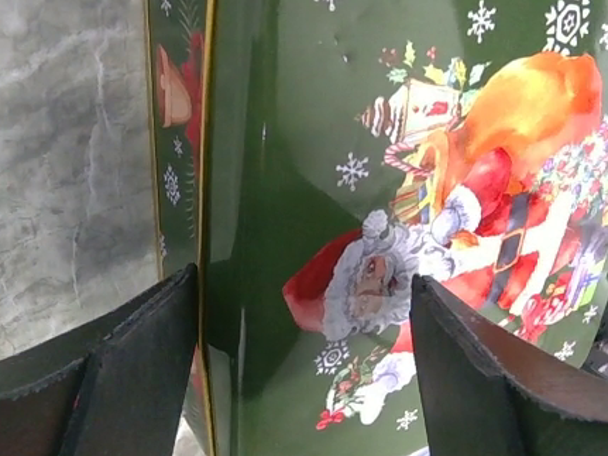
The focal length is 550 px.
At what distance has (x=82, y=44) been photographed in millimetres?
141

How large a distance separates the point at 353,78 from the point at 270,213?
33 mm

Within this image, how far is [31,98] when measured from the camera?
0.459 ft

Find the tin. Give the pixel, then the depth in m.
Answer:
(302, 58), 0.104 m

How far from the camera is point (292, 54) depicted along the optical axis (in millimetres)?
103

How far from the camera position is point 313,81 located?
0.108 metres

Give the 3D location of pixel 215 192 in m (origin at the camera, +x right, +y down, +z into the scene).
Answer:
(-0.019, -0.008, 0.120)

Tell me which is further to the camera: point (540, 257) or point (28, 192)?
point (540, 257)

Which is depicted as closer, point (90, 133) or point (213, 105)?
point (213, 105)

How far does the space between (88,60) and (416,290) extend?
103 mm

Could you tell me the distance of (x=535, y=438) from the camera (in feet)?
0.200

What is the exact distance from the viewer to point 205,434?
162mm

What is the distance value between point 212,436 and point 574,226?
0.135 meters

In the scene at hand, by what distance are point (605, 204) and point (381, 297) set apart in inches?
3.84

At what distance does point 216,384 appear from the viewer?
14.5 cm

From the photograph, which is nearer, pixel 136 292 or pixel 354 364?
pixel 354 364

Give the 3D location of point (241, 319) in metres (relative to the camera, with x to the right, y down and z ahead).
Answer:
(-0.014, 0.021, 0.127)

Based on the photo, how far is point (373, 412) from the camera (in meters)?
0.172
